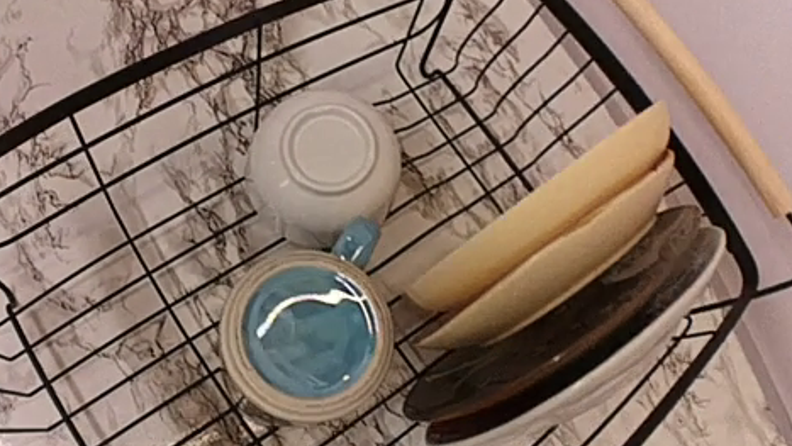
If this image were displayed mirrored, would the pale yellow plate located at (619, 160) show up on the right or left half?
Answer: left
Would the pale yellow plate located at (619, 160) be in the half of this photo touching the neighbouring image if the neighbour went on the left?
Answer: no
